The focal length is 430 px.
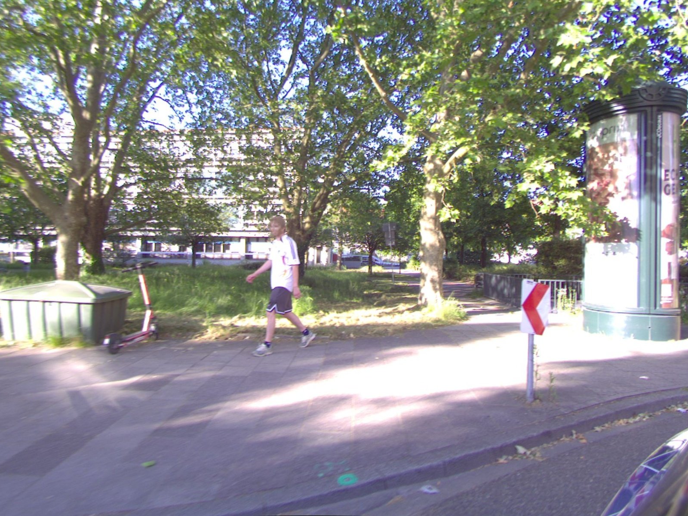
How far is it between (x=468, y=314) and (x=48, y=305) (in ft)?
28.4

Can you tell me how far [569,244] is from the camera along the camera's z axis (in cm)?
1742

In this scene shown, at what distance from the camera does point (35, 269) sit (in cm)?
2015

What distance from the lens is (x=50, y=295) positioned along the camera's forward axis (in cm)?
598

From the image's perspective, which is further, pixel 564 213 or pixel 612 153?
pixel 612 153

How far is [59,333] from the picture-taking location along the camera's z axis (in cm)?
611

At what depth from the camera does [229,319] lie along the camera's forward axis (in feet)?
26.4

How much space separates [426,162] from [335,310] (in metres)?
4.22

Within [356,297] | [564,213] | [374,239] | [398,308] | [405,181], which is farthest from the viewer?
[374,239]

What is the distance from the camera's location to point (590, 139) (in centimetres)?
895

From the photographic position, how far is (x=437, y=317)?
9227mm

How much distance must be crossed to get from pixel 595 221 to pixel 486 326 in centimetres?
263

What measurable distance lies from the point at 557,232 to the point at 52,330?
68.2 ft

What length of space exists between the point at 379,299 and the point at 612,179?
7.75 meters

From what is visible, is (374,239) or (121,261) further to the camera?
(121,261)

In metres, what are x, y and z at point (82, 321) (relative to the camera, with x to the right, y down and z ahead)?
(-3.90, 0.91, 6.09)

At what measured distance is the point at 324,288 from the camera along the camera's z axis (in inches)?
624

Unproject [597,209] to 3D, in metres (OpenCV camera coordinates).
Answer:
(4.39, -0.82, 7.80)

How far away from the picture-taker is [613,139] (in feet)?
27.4

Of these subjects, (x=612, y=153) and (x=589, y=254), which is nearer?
(x=612, y=153)

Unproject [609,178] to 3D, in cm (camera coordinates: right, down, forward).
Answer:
(494, -143, 840)

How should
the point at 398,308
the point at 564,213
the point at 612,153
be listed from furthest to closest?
1. the point at 398,308
2. the point at 612,153
3. the point at 564,213

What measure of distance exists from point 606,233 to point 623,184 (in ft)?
2.96
